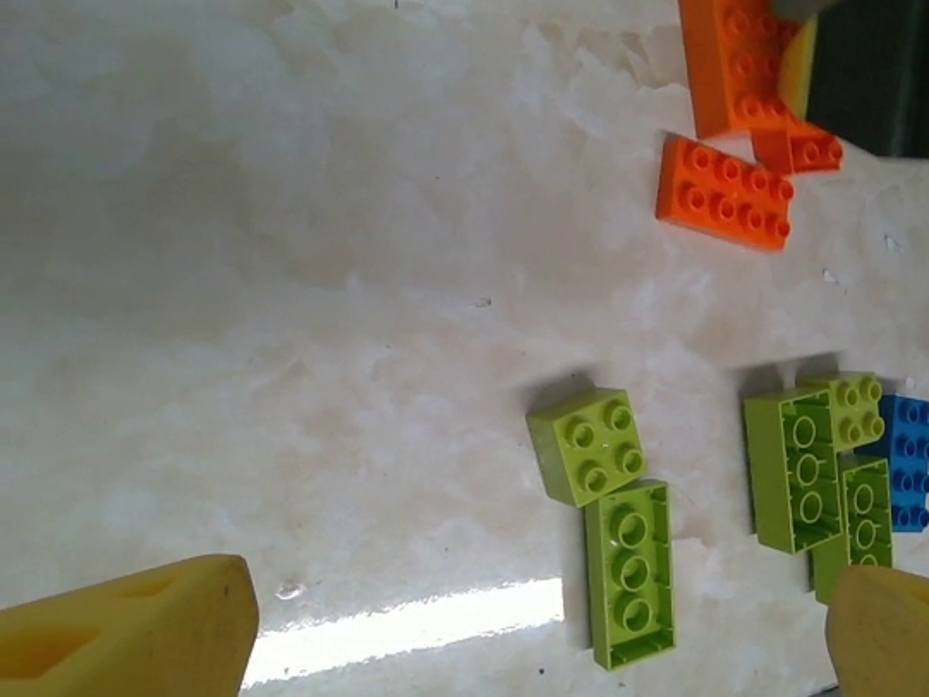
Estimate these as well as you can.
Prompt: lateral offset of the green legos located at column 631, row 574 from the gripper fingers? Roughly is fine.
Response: right: 3 centimeters

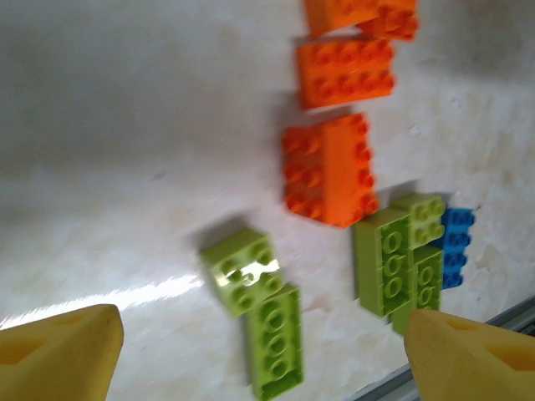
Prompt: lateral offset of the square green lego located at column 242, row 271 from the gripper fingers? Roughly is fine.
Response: left: 1 centimeter

